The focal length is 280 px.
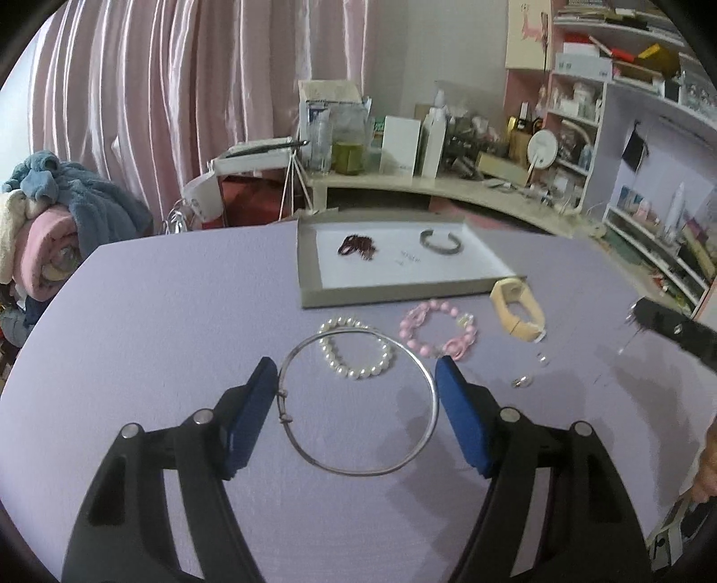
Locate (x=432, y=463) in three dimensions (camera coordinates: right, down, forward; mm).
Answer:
(54, 123, 167)

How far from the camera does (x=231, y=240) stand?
15.74 inches

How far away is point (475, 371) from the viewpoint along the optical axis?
234mm

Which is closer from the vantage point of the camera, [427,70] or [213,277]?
[213,277]

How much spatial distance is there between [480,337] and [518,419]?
0.707ft

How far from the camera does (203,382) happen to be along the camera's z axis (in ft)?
0.670

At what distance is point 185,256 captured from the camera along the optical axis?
358 mm

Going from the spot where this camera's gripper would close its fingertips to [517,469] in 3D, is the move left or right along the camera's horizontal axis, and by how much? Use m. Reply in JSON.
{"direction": "right", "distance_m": 0.040}

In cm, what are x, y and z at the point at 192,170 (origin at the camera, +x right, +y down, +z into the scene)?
(-63.1, -46.8, 84.2)

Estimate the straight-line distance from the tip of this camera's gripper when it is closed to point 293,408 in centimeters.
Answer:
10.0

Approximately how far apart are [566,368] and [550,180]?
988 mm

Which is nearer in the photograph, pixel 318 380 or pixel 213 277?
pixel 318 380

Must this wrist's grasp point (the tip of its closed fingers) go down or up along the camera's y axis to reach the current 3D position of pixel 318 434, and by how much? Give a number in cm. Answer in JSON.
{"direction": "down", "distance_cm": 6.9}

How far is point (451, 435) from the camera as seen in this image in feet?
0.607

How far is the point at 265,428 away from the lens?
182 millimetres

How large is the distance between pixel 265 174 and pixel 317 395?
0.808 metres

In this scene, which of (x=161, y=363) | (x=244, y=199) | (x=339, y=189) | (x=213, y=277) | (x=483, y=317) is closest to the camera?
(x=161, y=363)

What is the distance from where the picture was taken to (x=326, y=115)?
24.80 inches

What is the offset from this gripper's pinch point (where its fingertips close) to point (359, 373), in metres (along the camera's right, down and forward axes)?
(0.002, 0.033, 0.094)

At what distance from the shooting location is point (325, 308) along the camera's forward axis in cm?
29.1

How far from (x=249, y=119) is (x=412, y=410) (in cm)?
102.0

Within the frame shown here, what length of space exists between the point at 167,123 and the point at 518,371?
1.209 metres

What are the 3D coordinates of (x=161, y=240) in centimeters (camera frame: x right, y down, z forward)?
(-35.2, -9.4, 39.6)

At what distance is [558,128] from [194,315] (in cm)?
133.6

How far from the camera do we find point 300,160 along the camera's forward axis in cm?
72.8

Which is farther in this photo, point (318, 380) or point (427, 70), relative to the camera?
point (427, 70)

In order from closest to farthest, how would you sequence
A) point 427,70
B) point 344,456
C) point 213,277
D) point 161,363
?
point 344,456 < point 161,363 < point 213,277 < point 427,70
